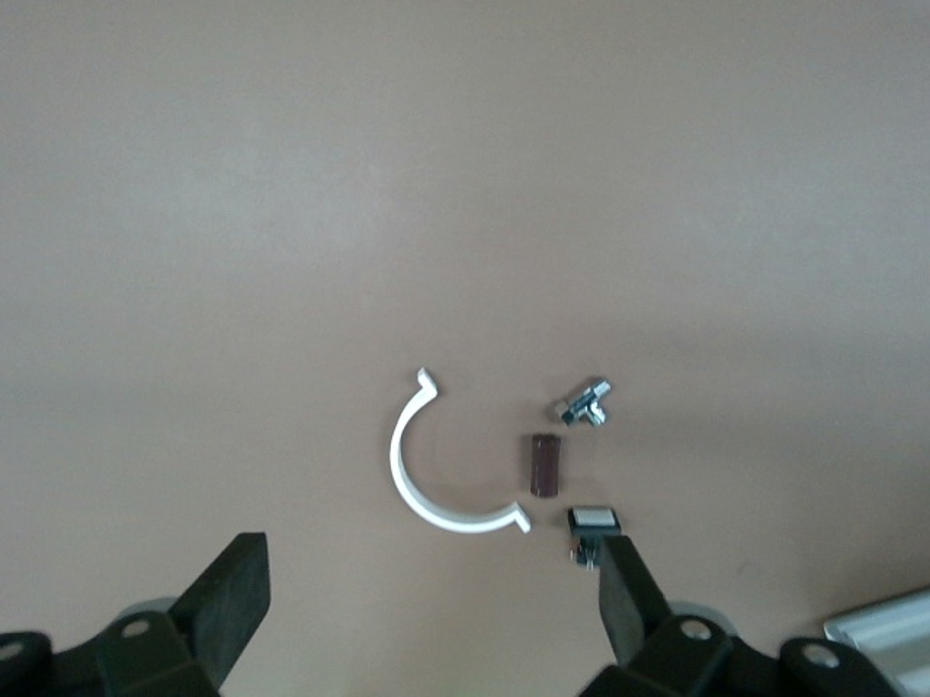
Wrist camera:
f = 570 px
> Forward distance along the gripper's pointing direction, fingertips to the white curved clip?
41.7 centimetres
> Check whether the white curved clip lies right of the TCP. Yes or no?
yes
